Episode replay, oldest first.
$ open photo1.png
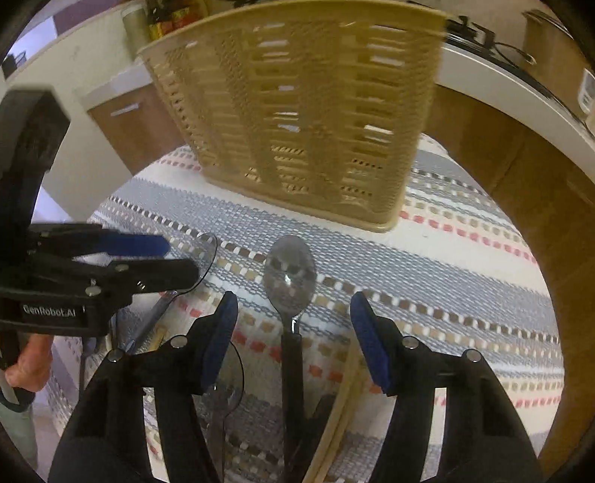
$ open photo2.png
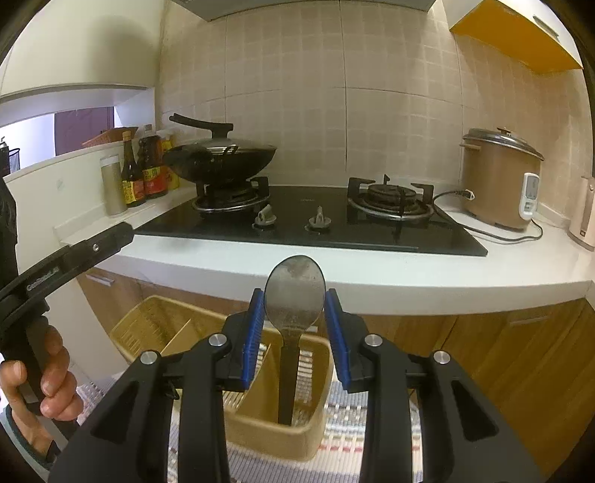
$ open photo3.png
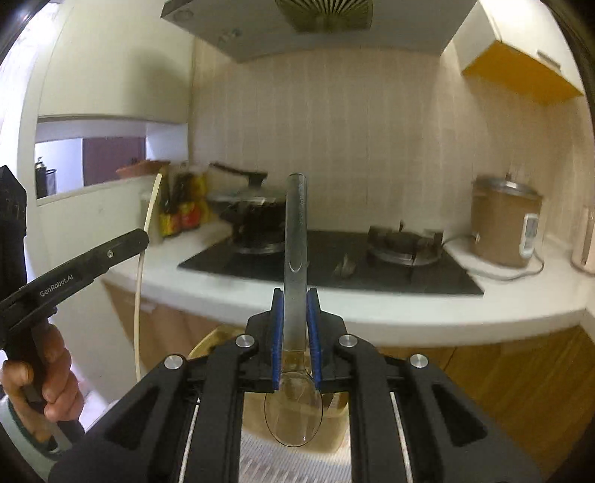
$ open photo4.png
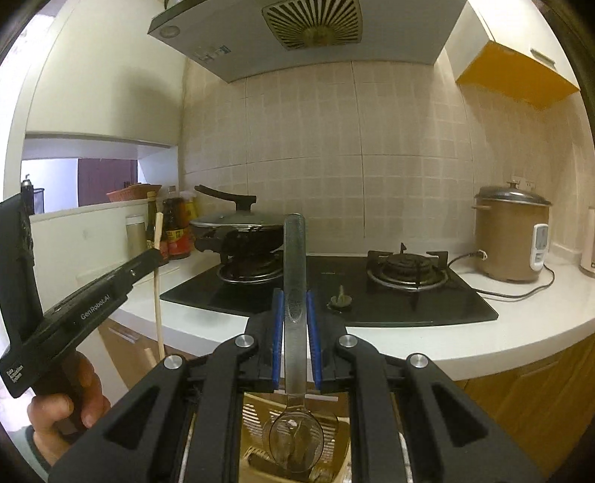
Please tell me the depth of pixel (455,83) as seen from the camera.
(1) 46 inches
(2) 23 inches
(2) 23 inches
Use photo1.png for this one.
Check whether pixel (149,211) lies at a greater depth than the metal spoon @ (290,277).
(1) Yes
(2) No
(1) Yes
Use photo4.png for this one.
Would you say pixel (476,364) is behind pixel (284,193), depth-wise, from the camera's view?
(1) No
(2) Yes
(1) No
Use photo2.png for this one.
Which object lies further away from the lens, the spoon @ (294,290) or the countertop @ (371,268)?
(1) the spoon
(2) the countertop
(2) the countertop
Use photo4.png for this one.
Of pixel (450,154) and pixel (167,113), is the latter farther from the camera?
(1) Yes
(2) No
(1) Yes
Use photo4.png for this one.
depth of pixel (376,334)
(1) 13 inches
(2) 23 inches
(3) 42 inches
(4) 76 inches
(1) 13 inches
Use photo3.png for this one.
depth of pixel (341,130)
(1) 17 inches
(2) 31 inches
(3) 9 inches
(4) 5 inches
(2) 31 inches
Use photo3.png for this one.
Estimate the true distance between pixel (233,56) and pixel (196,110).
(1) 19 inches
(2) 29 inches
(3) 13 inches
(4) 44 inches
(3) 13 inches
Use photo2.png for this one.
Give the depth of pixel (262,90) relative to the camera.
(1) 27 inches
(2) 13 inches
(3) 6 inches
(1) 27 inches
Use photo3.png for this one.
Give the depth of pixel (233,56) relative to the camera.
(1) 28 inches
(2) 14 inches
(1) 28 inches
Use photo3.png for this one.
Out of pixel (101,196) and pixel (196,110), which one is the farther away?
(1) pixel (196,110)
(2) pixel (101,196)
(1) pixel (196,110)
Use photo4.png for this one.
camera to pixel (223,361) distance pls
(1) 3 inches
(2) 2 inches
(1) 3 inches
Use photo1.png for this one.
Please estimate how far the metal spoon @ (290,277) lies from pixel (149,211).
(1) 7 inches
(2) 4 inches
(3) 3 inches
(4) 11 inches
(1) 7 inches
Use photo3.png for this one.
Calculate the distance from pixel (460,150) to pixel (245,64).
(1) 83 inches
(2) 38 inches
(2) 38 inches
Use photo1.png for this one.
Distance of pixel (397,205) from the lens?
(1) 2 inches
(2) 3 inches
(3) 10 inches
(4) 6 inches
(4) 6 inches
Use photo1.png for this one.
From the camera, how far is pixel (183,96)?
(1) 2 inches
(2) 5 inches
(2) 5 inches
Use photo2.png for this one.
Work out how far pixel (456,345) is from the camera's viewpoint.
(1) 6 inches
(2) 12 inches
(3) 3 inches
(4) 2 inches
(2) 12 inches
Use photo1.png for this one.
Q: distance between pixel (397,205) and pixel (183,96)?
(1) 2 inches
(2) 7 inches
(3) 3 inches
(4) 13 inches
(2) 7 inches
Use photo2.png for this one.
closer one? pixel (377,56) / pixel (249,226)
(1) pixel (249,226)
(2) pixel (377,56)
(1) pixel (249,226)
